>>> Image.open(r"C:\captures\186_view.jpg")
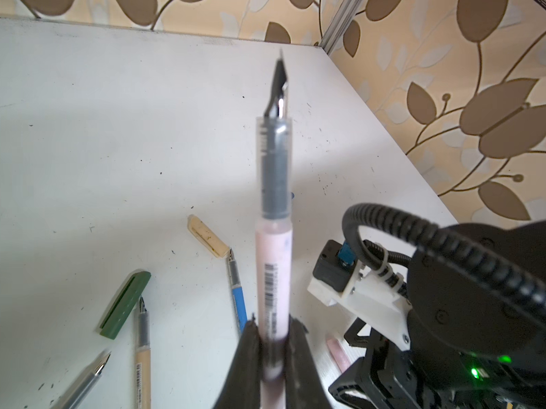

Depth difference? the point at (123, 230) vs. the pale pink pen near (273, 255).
180 mm
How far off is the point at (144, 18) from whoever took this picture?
417 mm
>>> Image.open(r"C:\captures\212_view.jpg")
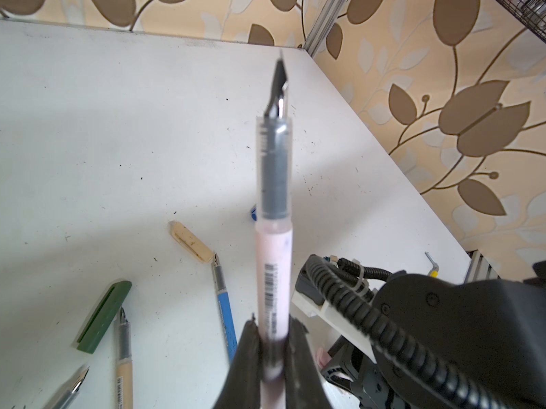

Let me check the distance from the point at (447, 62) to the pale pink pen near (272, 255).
689 mm
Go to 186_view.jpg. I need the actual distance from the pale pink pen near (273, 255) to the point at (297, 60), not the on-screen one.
639 mm
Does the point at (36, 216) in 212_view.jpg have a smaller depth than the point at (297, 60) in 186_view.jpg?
yep
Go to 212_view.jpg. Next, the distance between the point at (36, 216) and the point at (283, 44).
687 mm
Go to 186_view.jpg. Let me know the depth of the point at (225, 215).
306 mm
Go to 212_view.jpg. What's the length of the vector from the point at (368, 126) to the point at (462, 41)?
259 mm
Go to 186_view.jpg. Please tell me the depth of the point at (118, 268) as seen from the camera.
231 mm
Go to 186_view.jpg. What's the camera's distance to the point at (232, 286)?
263 mm
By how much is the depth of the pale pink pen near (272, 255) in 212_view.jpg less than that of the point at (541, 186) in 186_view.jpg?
414 mm
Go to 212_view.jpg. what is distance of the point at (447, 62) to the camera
526 mm
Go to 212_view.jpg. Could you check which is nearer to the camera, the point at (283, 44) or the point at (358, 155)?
the point at (358, 155)
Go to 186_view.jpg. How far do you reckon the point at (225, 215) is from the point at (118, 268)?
128 mm
